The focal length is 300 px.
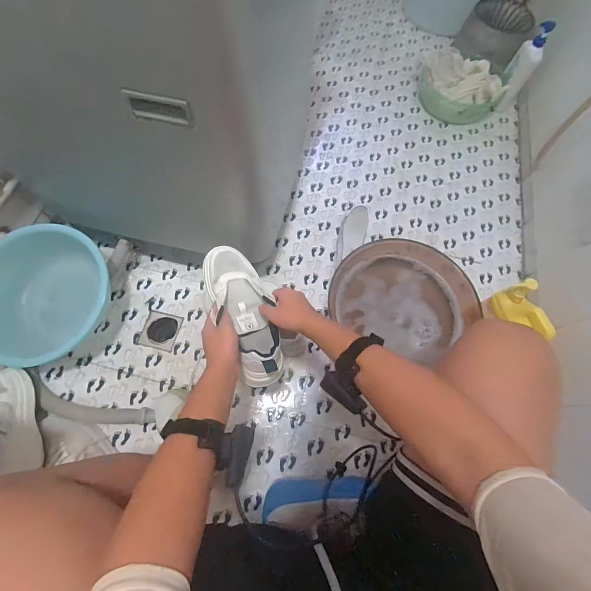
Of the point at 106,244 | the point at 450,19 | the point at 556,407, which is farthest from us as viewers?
the point at 450,19

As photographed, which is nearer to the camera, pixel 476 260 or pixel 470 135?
pixel 476 260

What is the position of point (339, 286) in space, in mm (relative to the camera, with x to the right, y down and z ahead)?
(102, -21, 699)

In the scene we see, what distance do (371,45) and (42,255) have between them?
1506 millimetres

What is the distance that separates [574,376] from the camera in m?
0.850

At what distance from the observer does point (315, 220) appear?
1.013m

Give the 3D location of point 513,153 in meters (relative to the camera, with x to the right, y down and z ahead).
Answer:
(0.828, -0.538, 1.139)

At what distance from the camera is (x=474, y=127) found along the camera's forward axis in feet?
3.759

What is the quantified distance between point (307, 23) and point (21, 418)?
3.827ft

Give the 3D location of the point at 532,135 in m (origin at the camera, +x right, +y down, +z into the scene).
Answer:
(0.872, -0.587, 1.106)

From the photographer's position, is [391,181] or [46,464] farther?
[391,181]

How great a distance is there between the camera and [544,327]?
0.689m

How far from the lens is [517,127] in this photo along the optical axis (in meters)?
1.163

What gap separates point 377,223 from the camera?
3.335 ft

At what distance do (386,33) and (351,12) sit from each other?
0.197m

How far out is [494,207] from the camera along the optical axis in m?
1.057

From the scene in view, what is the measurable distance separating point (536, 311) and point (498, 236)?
43.4 centimetres

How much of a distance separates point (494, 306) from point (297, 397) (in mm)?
558

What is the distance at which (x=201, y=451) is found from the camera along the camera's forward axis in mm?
353

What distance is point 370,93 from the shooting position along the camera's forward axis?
1.220m

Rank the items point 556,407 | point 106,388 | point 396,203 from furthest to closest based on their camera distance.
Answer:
point 396,203 → point 106,388 → point 556,407

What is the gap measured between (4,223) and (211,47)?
725 mm

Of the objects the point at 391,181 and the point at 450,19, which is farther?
the point at 450,19
